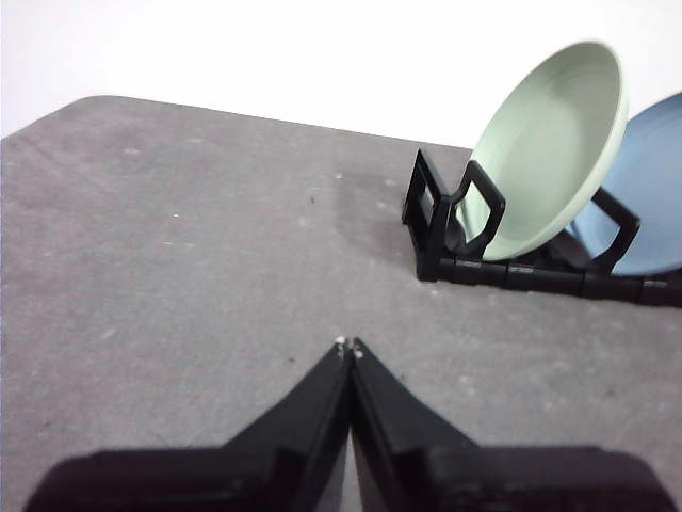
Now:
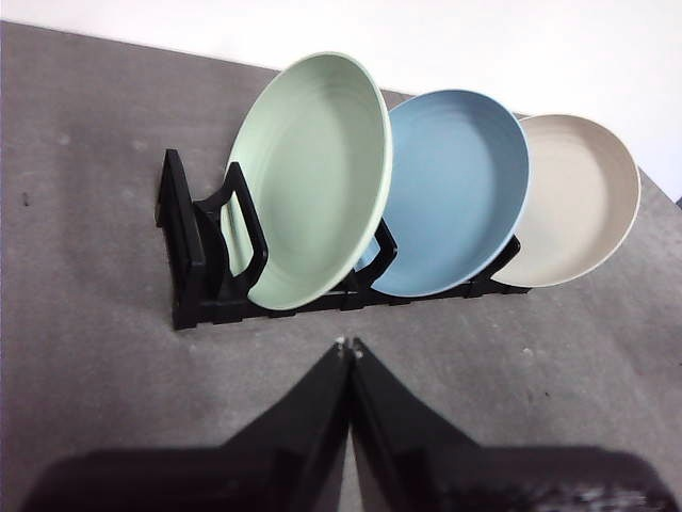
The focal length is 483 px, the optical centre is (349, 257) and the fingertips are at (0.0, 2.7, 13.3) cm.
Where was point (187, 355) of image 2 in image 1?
[428, 296]
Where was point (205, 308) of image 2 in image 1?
[443, 266]
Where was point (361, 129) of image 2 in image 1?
[597, 95]
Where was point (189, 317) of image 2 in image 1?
[430, 270]
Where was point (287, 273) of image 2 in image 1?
[517, 240]
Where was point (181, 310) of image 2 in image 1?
[423, 264]
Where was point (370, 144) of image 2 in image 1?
[606, 101]
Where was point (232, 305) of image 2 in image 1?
[468, 267]
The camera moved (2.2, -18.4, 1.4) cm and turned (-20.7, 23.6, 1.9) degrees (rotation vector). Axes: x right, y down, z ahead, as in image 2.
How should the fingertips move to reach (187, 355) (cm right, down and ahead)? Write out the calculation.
Same point in image 1: (428, 296)
Lens distortion: small
With the camera's turn undone = (428, 296) rotated by (20.7, -23.6, -1.9) degrees = (221, 115)
Shift in y = 115 - 355 = -240 px
Pixels from centre = 115 - 257 = -142 px
Depth = (focal length · move down - pixels from centre · move ahead) / shift = (483 · (-18.4) - (-142) · 1.4) / (-240) = (-8887.2 - (-198.8)) / (-240) = -8688.4 / (-240) = 36.2 cm
Right of the camera = (x - centre x) · depth / focal length = (187 - 349) · 36.2 / 483 = -12.1 cm
Down from the camera = (y - centre y) · depth / focal length = (355 - 257) · 36.2 / 483 = 7.3 cm
From the fingertips = (right, down, depth) - fingertips = (-12.1, 7.3, 36.2) - (0.0, 2.7, 13.3) = (-12.1, 4.6, 22.9) cm
Between the fingers? no
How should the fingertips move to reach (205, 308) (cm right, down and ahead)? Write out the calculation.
Same point in image 1: (443, 266)
Lens distortion: small
With the camera's turn undone = (443, 266) rotated by (20.7, -23.6, -1.9) degrees = (236, 82)
Shift in y = 82 - 308 = -226 px
Pixels from centre = 82 - 257 = -175 px
Depth = (focal length · move down - pixels from centre · move ahead) / shift = (483 · (-18.4) - (-175) · 1.4) / (-226) = (-8887.2 - (-245)) / (-226) = -8642.2 / (-226) = 38.2 cm
Right of the camera = (x - centre x) · depth / focal length = (205 - 349) · 38.2 / 483 = -11.4 cm
Down from the camera = (y - centre y) · depth / focal length = (308 - 257) · 38.2 / 483 = 4.0 cm
From the fingertips = (right, down, depth) - fingertips = (-11.4, 4.0, 38.2) - (0.0, 2.7, 13.3) = (-11.4, 1.3, 24.9) cm
Between the fingers? no
